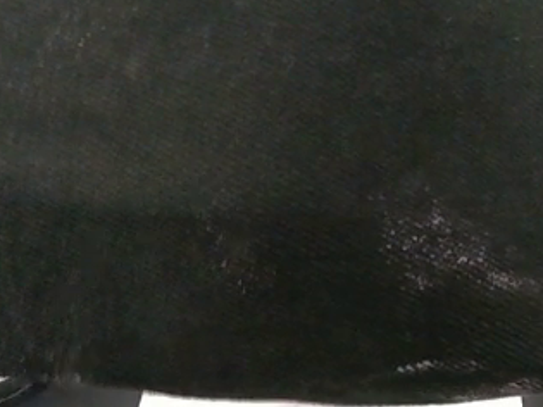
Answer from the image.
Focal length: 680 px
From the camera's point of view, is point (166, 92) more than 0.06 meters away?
Yep.

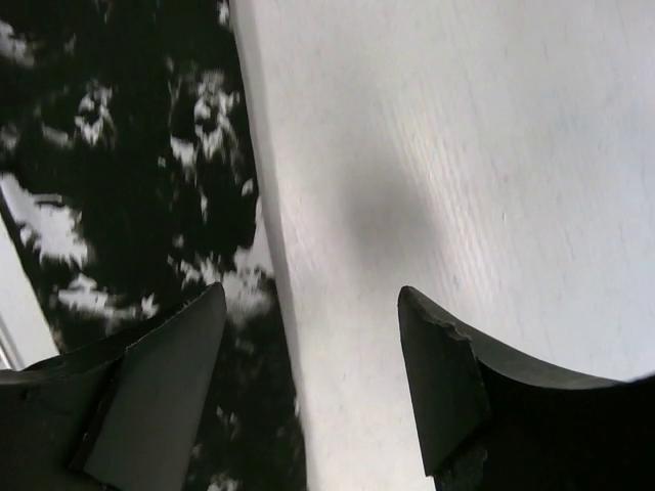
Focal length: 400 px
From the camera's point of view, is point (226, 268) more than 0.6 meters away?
Nope.

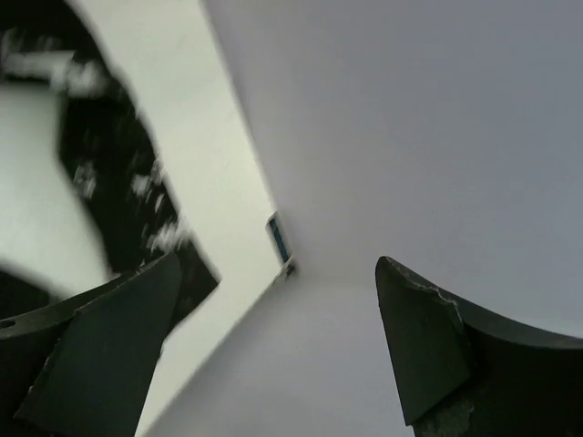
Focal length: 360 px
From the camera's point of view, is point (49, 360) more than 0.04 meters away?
Yep.

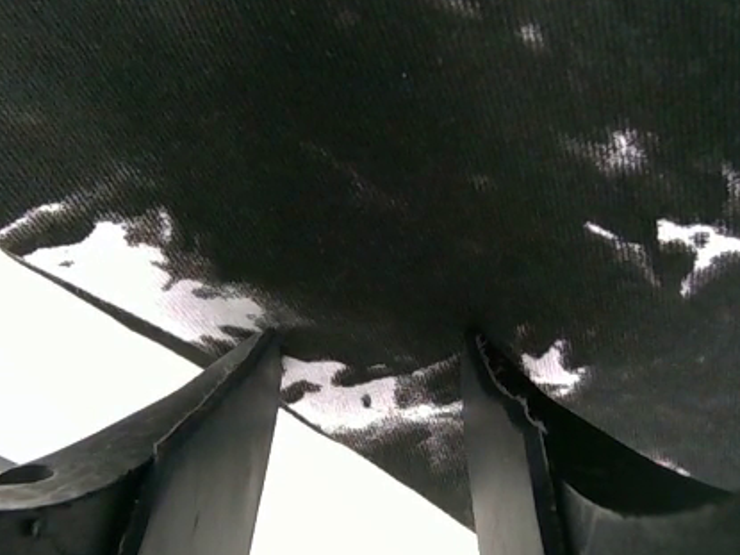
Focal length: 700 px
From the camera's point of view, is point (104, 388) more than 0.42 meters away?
Nope.

